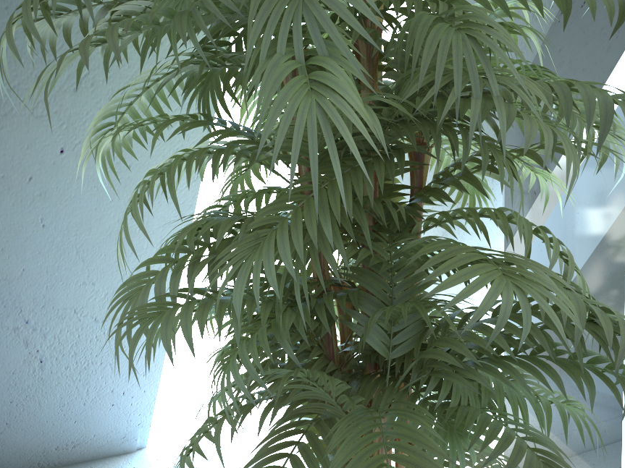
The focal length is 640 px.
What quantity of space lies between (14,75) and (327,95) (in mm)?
1173

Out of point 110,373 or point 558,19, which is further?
point 110,373

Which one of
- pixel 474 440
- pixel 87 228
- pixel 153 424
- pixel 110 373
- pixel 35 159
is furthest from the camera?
pixel 153 424

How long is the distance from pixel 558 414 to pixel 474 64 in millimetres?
1890

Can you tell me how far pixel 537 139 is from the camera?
222 centimetres

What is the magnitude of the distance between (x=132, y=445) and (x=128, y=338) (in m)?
2.08

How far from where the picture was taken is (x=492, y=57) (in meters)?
1.05

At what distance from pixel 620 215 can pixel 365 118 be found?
1584mm

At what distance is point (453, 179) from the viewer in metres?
0.94

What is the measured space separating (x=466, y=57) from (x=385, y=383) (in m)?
0.53

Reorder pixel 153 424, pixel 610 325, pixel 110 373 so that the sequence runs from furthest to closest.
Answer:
1. pixel 153 424
2. pixel 110 373
3. pixel 610 325

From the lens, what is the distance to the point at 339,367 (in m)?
1.06

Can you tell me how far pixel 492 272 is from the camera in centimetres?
67

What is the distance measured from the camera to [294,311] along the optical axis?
93cm

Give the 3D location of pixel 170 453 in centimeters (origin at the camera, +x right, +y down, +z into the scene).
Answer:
(-61, 94, 273)

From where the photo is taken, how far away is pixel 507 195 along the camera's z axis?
235 centimetres

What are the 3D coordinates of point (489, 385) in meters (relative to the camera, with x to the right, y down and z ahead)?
(0.24, 0.20, 0.86)

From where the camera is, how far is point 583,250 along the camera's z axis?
208cm

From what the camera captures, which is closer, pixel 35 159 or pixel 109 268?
pixel 35 159

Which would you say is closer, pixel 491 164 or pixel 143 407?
pixel 491 164

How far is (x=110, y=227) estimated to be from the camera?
1.94 meters

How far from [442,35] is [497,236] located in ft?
6.07

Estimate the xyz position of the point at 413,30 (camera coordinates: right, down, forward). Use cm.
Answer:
(11, -22, 70)
